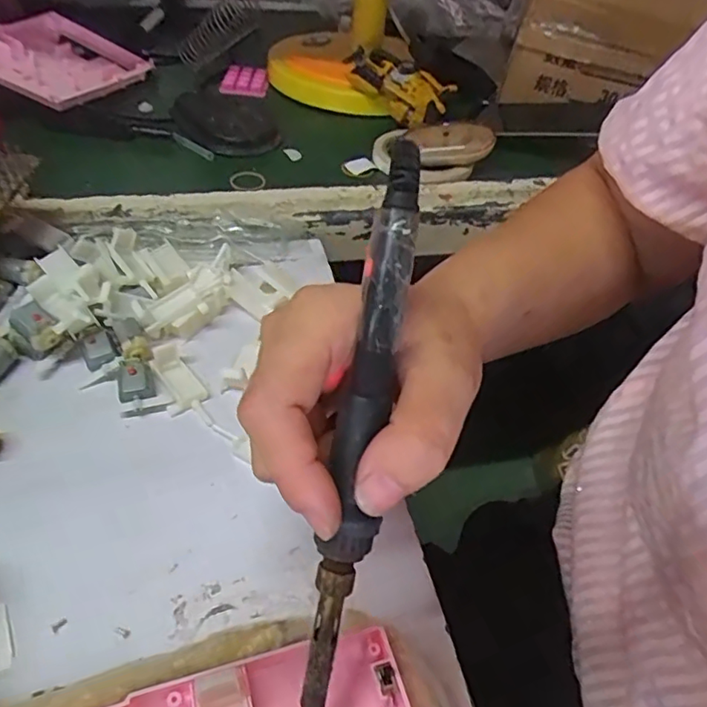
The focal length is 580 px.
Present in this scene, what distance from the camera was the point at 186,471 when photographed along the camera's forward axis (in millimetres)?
308

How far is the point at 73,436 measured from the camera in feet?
1.040

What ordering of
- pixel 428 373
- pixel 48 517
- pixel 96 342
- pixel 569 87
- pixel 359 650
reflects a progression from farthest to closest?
pixel 569 87, pixel 96 342, pixel 48 517, pixel 359 650, pixel 428 373

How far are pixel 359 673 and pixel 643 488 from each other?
151mm

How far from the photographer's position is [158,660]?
21.0 centimetres

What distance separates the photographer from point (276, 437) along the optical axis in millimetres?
171

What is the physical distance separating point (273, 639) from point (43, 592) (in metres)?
0.118

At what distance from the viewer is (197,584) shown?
268 mm

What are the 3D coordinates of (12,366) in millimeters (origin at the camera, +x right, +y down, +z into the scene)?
(-204, 8, 340)

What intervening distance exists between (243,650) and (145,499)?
4.33 inches

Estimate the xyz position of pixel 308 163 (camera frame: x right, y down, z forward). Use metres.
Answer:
(-0.043, -0.180, 0.553)

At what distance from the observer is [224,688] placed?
203 millimetres

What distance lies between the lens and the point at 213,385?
348 millimetres

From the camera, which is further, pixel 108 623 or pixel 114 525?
pixel 114 525

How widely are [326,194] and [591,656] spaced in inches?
14.55

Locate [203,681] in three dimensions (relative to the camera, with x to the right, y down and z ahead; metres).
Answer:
(-0.054, 0.117, 0.203)

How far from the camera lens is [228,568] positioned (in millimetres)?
274

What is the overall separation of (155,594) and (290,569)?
0.063 m

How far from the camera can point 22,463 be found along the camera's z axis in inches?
11.79

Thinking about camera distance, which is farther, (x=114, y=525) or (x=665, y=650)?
(x=114, y=525)

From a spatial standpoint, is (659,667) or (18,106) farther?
(18,106)

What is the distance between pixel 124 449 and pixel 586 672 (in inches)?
10.46

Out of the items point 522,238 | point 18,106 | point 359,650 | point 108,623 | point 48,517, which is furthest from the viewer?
point 18,106
